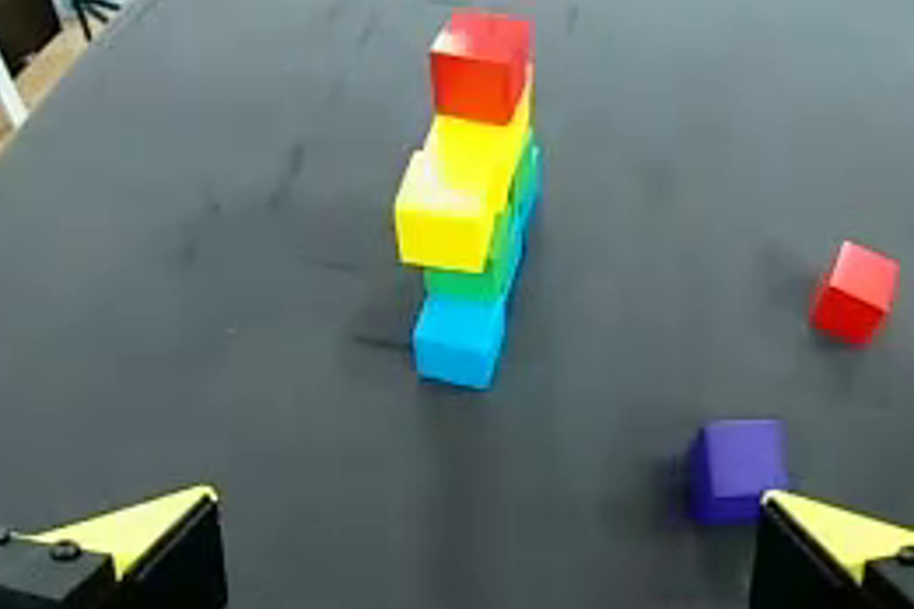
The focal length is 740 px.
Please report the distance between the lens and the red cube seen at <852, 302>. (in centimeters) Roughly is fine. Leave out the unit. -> 30
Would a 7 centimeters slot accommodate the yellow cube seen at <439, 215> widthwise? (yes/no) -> yes
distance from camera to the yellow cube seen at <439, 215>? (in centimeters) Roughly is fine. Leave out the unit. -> 25
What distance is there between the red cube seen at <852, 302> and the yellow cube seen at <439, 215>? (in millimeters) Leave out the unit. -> 188
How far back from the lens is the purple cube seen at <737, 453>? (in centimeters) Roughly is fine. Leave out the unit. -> 25
